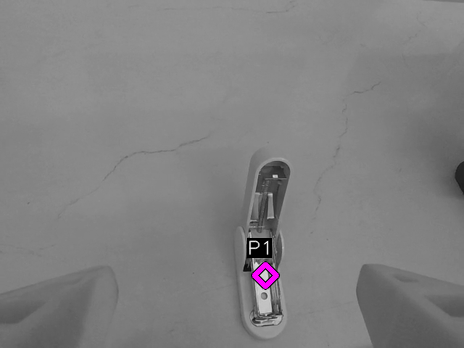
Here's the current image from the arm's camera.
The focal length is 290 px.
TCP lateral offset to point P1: right 1.8 centimeters
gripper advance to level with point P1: 6.2 centimeters
